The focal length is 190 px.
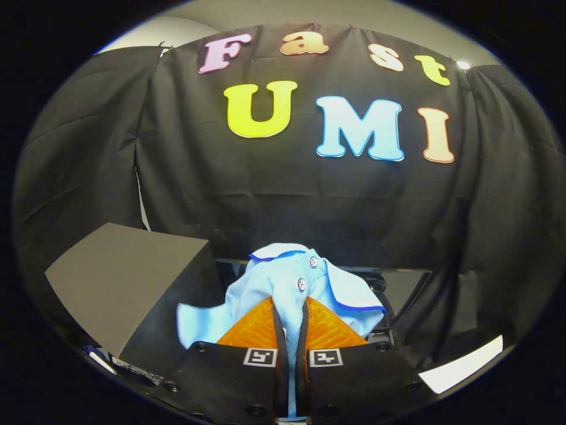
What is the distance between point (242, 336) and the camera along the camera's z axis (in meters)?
0.08

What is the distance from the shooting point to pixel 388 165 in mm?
679

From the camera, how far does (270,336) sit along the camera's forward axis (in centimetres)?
8.1

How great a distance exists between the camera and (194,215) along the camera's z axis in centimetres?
92.0

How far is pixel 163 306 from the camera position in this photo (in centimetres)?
19.7

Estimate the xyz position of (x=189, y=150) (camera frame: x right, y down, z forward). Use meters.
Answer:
(-0.442, -0.337, 0.790)

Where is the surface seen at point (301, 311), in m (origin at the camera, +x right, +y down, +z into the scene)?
(0.012, 0.076, 0.114)

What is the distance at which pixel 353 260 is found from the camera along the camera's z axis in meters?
0.86

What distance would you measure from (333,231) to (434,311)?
2.735 ft

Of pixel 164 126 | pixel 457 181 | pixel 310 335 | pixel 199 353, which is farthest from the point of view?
pixel 164 126

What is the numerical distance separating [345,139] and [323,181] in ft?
0.72

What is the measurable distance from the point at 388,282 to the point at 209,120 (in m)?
0.94

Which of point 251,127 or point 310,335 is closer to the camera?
point 310,335

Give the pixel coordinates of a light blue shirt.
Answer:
(290, 277)

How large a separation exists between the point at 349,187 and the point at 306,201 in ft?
0.63

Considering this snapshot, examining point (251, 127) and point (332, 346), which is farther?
point (251, 127)

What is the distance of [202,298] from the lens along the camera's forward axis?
1.001 ft

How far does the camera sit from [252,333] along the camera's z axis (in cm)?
8.5
